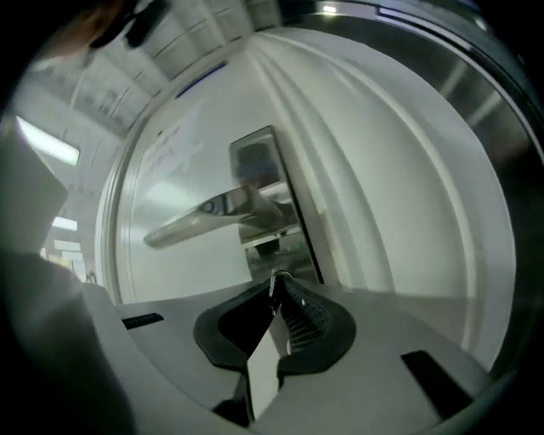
Point to the lever. (204, 216)
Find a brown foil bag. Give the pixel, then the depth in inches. I can't answer that: there isn't a brown foil bag in the photo.
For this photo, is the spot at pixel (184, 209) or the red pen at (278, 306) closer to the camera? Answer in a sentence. I can't answer that: there isn't a red pen in the photo.
